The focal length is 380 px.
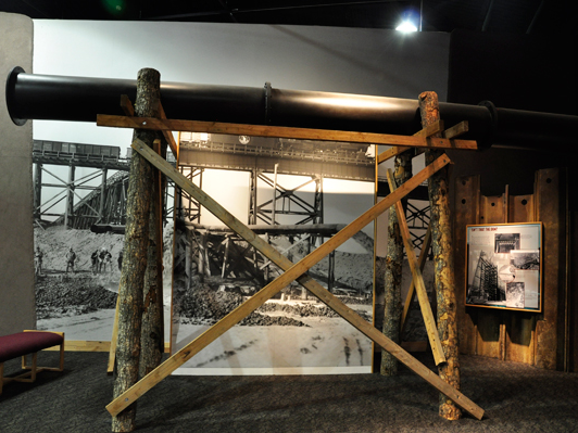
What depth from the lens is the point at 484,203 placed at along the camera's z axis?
222 inches

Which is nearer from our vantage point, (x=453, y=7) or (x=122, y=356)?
(x=122, y=356)

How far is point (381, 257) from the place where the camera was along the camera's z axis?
5546 mm

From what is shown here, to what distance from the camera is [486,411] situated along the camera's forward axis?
11.6 feet

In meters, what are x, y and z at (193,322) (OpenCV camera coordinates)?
(-1.12, 1.26, 4.57)

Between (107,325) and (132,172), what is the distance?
2.98m

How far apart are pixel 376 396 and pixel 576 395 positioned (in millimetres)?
2131

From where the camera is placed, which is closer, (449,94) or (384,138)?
(384,138)

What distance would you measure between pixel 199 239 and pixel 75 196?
6.88 ft

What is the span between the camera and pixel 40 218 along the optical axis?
5383 millimetres

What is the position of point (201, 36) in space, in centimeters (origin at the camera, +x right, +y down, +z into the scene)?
(-127, -262, 561)

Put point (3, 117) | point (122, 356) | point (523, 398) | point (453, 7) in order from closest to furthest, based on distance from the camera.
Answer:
point (122, 356) < point (523, 398) < point (3, 117) < point (453, 7)

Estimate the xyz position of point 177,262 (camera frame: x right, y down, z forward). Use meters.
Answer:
(-1.30, 0.53, 4.51)

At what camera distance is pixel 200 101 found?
4.09m

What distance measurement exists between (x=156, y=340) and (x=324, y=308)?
1.98 m

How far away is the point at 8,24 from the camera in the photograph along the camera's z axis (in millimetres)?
5287

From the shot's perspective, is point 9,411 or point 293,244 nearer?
point 9,411

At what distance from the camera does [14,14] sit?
5.33 metres

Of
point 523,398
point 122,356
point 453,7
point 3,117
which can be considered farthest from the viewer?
point 453,7

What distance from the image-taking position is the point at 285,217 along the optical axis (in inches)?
189

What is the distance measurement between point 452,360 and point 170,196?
4075 millimetres

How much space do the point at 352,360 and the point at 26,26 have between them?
20.5 feet

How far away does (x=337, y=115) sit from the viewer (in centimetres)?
422
